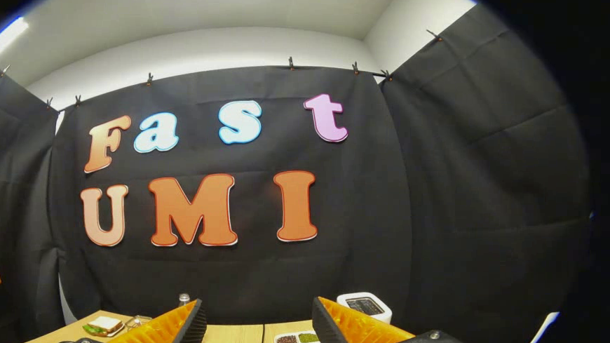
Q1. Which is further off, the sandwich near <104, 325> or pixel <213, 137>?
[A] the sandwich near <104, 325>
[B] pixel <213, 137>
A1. B

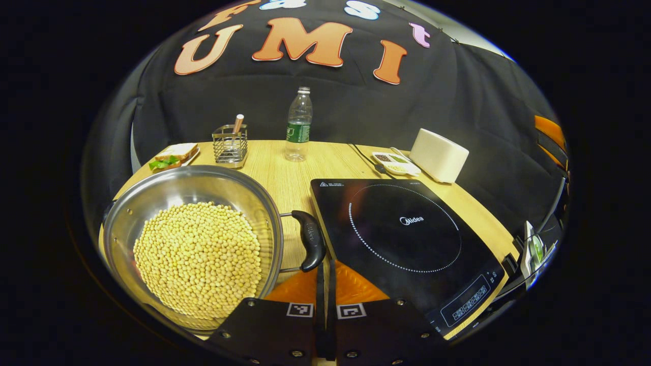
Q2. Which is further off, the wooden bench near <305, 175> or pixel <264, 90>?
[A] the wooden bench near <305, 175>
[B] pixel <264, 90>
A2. B

